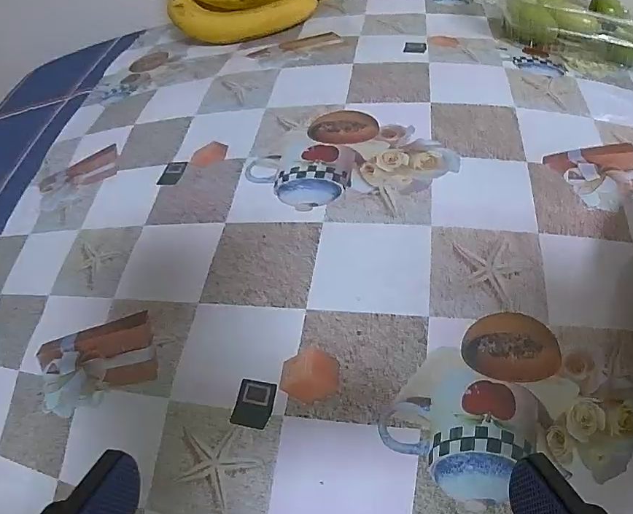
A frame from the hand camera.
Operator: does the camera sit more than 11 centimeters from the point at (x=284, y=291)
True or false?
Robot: true
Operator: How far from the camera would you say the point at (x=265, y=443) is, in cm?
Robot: 20 centimeters
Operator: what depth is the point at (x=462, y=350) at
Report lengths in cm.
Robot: 21 centimeters
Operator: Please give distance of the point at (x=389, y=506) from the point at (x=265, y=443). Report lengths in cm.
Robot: 7 centimeters
